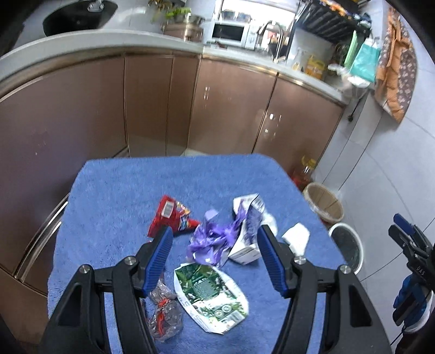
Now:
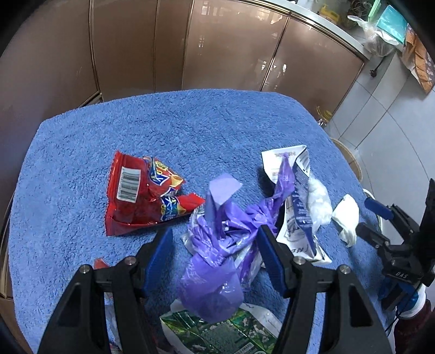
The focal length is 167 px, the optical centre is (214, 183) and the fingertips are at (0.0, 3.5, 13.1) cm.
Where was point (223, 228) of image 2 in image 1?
[209, 233]
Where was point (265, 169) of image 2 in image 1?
[234, 207]
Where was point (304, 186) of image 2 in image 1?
[257, 217]
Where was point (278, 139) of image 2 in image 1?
[250, 190]
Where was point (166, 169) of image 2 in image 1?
[182, 205]
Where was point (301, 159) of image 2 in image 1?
[256, 201]
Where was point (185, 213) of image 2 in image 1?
[191, 227]
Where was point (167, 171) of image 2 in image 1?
[182, 206]
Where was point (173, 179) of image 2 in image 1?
[185, 210]
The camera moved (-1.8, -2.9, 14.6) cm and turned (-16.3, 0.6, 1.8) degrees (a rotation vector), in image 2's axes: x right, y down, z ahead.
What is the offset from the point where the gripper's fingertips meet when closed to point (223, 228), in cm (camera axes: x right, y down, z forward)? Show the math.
In image 1: (209, 233)
Lens distortion: small
With the camera's turn undone = (209, 233) rotated by (16.3, -0.6, -1.8) degrees = (208, 184)
Parallax in y = 184 - 228 = -44 px
Pixels from centre = 184 - 183 = 1 px
Depth = (focal length * move down - pixels from centre * move ahead) / parallax = (167 * (-2.9) - 1 * 14.6) / (-44) = (-484.3 - 14.6) / (-44) = -498.9 / (-44) = 11.3 cm
Right of the camera = (x - centre x) * depth / focal length = (223 - 214) * 11.3 / 167 = 0.6 cm
Down from the camera = (y - centre y) * depth / focal length = (228 - 183) * 11.3 / 167 = 3.0 cm
Offset = (right, down, depth) - fingertips = (0.6, 3.0, 11.3) - (0.0, 3.5, 13.1) = (0.6, -0.5, -1.8) cm
Would closing now pinch that exact spot? yes
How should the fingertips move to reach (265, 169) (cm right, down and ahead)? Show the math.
In image 1: (234, 207)
Lens distortion: small
With the camera's turn undone = (234, 207) rotated by (16.3, -0.6, -1.8) degrees = (232, 159)
Parallax in x = 232 - 265 = -33 px
Pixels from centre = 232 - 214 = 18 px
Depth = (focal length * move right - pixels from centre * move ahead) / parallax = (167 * (-1.8) - 18 * 14.6) / (-33) = (-300.6 - 262.8) / (-33) = -563.4 / (-33) = 17.1 cm
Right of the camera: about 5.4 cm
Down from the camera: about -1.5 cm
Offset = (right, down, depth) - fingertips = (5.4, -1.5, 17.1) - (0.0, 3.5, 13.1) = (5.4, -5.0, 4.0) cm
Would closing now pinch that exact spot? no
